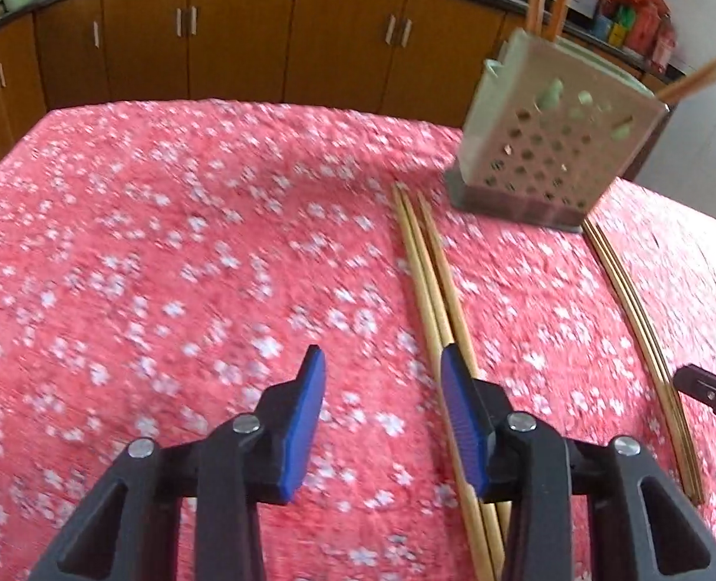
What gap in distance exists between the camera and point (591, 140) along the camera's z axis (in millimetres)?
200

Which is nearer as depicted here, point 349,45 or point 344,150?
point 344,150

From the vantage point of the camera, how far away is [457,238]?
0.243 meters

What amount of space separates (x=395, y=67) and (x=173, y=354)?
4.303 feet

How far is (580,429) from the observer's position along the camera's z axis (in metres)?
0.164

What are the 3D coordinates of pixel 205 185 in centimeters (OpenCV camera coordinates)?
(-11.0, -7.3, 23.5)

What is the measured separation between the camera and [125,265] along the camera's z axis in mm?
183

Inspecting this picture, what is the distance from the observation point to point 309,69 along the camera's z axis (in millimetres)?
1121

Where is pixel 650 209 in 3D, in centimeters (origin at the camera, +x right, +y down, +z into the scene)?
(38.7, -10.1, 35.6)

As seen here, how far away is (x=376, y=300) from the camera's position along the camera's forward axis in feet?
0.654

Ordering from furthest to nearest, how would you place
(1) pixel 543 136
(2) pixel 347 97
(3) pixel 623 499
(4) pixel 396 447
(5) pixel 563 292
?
(2) pixel 347 97 > (5) pixel 563 292 > (1) pixel 543 136 > (4) pixel 396 447 > (3) pixel 623 499

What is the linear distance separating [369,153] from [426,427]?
0.222m

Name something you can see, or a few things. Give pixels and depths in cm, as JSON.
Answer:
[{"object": "perforated grey utensil holder", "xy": [545, 154], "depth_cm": 21.7}]

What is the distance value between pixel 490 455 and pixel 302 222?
0.615 ft

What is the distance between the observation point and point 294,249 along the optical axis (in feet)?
0.695

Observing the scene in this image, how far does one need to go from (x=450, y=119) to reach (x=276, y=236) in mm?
1363

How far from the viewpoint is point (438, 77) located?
1174mm

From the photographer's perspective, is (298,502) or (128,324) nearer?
(298,502)
